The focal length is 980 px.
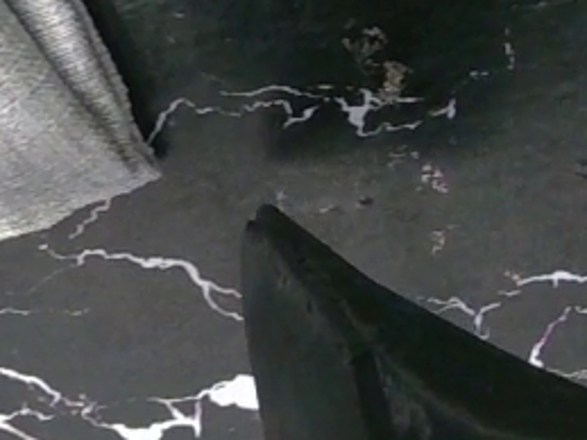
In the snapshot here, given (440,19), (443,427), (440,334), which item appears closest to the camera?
(443,427)

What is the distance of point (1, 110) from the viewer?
0.464 ft

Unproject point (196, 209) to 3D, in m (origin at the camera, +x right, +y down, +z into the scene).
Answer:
(-0.017, -0.002, 0.169)

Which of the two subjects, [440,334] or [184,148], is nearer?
[440,334]

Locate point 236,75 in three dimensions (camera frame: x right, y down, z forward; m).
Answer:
(-0.009, -0.023, 0.155)

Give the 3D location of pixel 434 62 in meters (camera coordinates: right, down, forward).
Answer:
(0.020, -0.023, 0.150)

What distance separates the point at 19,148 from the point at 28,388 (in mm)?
71

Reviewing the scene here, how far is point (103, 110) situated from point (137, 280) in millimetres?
41

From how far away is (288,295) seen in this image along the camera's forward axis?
0.118 metres

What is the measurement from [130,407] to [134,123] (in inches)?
2.65

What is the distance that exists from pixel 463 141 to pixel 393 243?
0.072ft

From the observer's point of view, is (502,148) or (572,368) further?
(572,368)

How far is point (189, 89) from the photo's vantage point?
157 millimetres

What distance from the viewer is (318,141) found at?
16.0cm

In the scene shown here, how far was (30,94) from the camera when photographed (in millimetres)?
141

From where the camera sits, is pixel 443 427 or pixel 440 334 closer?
pixel 443 427

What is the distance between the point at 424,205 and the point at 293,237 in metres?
0.042

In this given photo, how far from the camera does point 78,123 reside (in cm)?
14.6

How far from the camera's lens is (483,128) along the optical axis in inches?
6.12

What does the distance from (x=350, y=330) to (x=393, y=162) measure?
67 millimetres

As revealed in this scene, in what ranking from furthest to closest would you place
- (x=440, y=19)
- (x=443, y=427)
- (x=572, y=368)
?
(x=572, y=368) → (x=440, y=19) → (x=443, y=427)

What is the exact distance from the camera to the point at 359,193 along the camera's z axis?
0.164m

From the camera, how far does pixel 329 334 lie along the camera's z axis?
10.1cm
